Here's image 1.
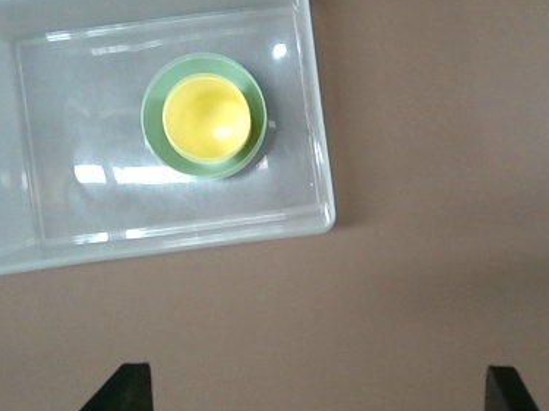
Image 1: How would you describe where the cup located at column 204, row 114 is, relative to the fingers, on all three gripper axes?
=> left by 5 inches; up by 4 inches; forward by 16 inches
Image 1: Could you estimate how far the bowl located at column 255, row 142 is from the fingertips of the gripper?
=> 17 inches
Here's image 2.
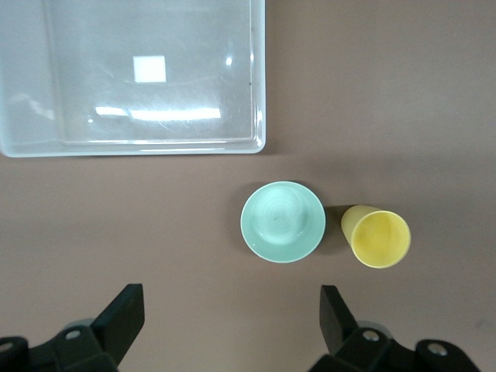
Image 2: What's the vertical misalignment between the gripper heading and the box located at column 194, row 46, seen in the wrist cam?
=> up by 10 inches
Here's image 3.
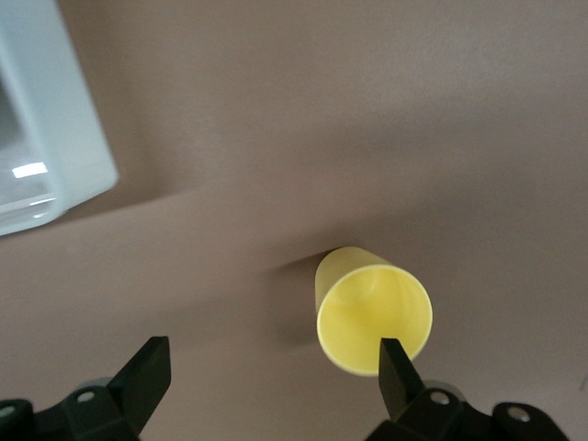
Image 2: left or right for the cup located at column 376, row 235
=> right
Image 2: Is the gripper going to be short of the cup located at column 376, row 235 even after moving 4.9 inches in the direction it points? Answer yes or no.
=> yes
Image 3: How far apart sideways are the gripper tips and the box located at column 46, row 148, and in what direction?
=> left by 5 inches
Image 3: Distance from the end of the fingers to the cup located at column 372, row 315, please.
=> 5 inches
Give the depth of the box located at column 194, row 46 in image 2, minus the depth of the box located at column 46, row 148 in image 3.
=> 10 inches
